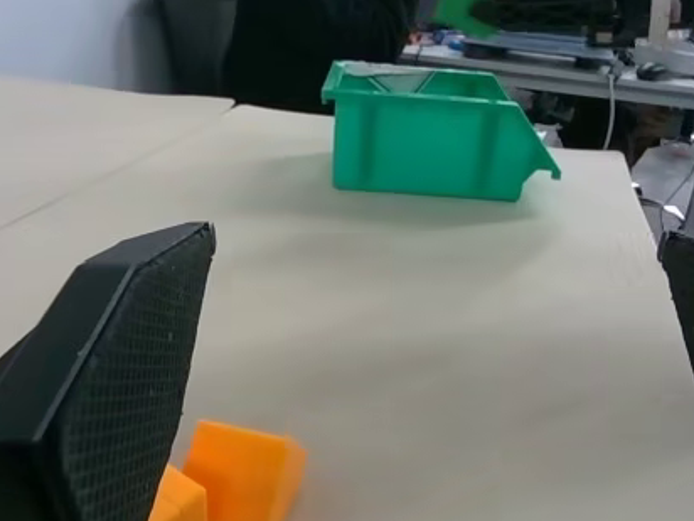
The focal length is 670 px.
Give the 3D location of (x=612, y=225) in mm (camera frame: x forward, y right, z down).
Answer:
(491, 201, -27)

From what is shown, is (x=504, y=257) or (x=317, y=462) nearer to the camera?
(x=317, y=462)

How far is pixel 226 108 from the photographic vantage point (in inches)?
28.32

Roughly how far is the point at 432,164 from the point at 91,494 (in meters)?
0.44

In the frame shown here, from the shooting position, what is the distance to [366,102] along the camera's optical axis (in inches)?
18.25

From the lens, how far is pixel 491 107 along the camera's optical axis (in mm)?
448

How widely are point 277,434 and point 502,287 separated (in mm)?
178

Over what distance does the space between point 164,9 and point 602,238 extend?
0.83 meters

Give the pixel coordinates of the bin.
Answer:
[435,130]

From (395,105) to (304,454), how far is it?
29.5 cm

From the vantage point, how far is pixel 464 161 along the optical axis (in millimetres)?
484

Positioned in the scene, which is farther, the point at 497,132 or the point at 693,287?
the point at 497,132

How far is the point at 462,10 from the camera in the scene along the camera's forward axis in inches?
16.07

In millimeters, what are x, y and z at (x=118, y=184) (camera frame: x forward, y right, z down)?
(482, -162, -55)

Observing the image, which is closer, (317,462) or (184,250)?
(184,250)

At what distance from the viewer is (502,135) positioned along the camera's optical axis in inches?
18.30

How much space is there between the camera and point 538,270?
0.41 meters

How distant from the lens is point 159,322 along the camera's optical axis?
0.266ft
